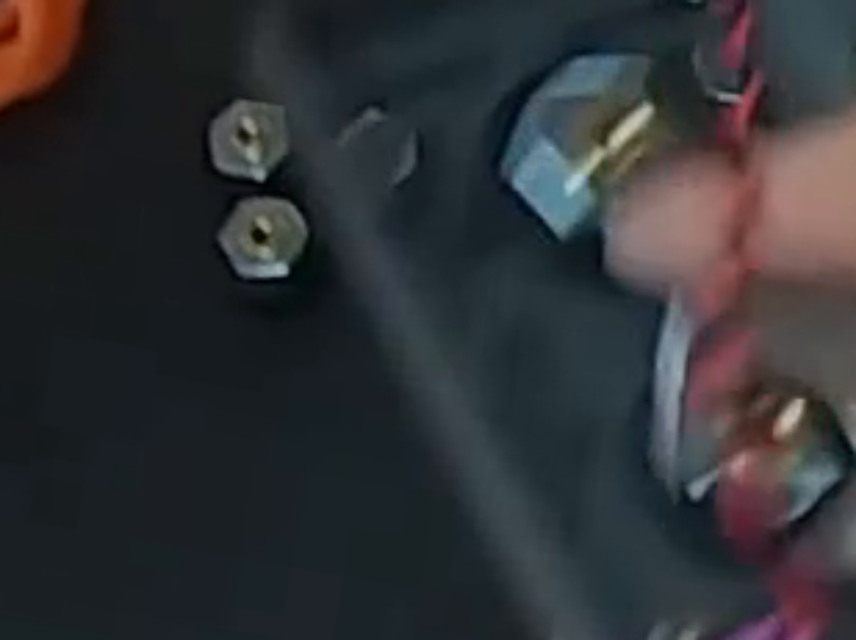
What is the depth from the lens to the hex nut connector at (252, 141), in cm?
53.6
